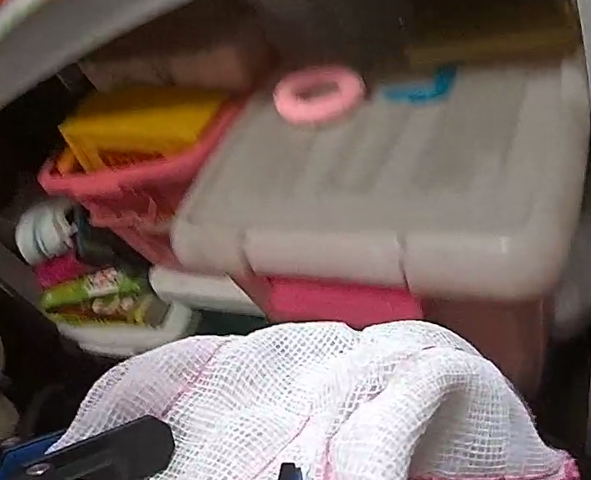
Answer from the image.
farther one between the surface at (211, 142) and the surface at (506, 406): the surface at (211, 142)
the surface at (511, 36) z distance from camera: 13 inches
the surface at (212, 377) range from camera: 7 inches
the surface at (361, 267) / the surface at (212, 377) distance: 5 inches
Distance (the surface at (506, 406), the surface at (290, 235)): 7 inches
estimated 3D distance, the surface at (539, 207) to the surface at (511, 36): 6 inches
